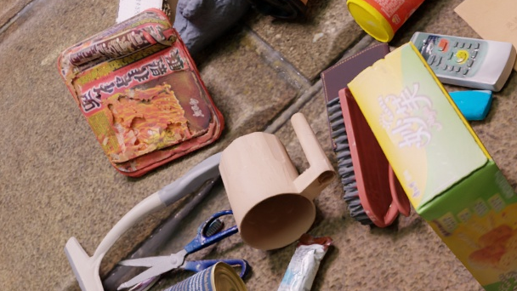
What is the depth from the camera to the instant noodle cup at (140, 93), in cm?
99.8
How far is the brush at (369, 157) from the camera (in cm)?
80.7
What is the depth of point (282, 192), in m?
0.81
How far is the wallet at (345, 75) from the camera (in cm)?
91.5
